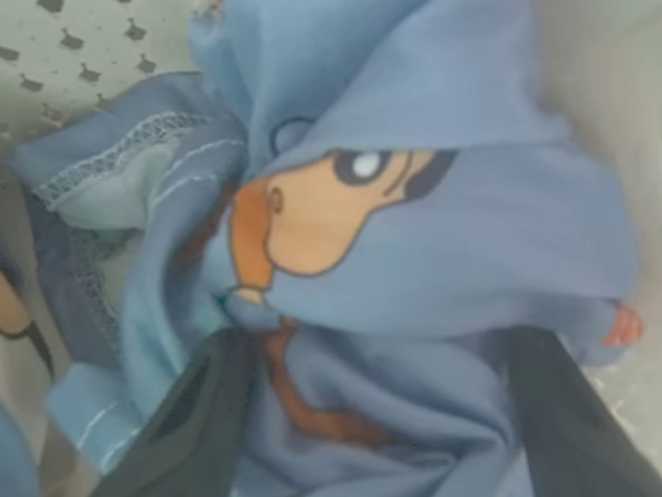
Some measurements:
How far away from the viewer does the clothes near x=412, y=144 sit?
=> 6.9 centimeters, roughly.
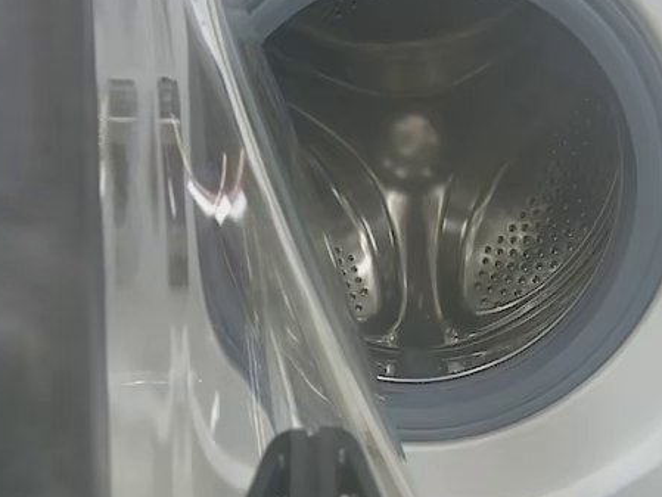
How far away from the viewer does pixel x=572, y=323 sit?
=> 47.2 centimeters, roughly.
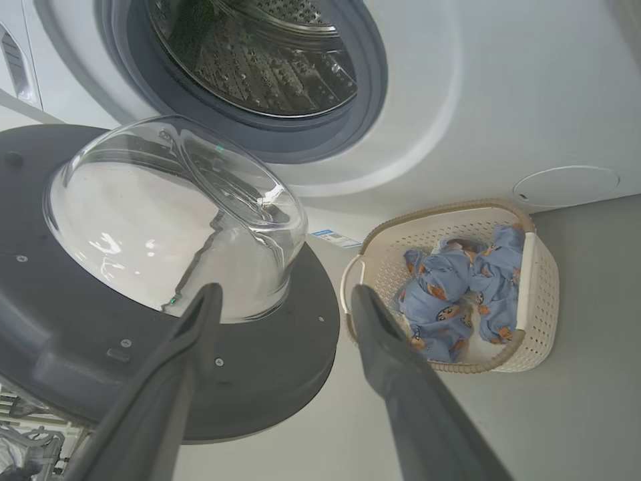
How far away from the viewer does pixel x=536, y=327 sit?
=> 37.0 centimeters, roughly.
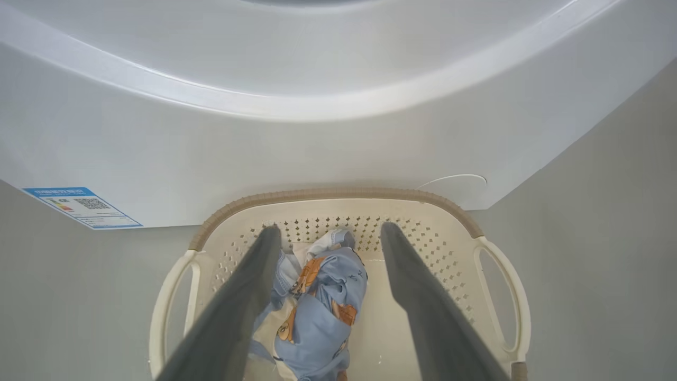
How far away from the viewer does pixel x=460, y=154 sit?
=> 26.6 centimeters, roughly.
